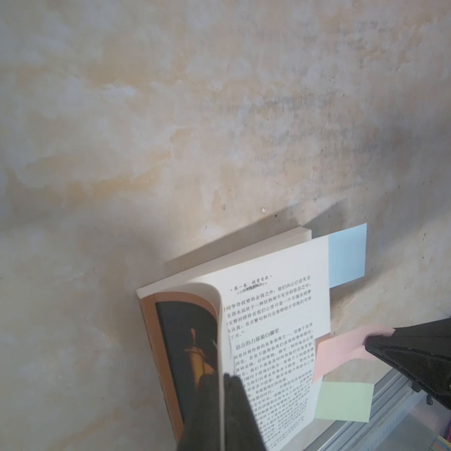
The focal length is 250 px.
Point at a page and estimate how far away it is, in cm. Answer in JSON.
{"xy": [275, 288], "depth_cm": 18.9}
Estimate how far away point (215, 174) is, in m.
0.168
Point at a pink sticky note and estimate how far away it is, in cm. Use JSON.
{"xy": [342, 348], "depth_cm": 22.9}
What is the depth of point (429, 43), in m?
0.252
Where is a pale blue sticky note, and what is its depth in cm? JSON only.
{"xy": [347, 241], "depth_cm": 24.6}
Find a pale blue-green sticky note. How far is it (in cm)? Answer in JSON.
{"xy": [345, 398], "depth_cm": 26.5}
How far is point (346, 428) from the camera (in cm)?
35.1
